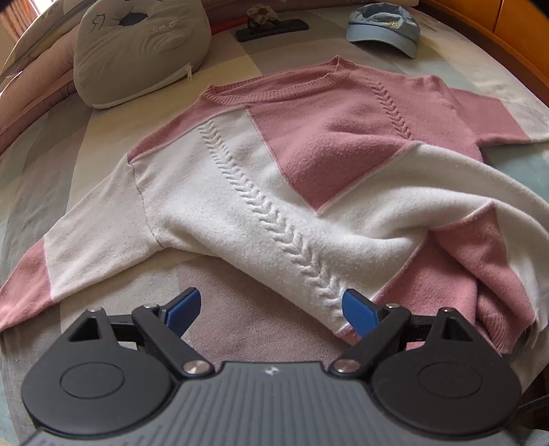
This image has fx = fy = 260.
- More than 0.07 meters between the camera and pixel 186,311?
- Yes
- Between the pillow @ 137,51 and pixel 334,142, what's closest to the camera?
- Should be pixel 334,142.
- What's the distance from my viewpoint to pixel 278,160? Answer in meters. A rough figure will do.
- 0.26 meters or so.
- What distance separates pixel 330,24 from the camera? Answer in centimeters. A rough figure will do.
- About 44 centimeters from the camera.
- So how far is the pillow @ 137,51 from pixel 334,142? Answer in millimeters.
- It comes to 403 millimeters.
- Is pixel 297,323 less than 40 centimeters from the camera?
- Yes
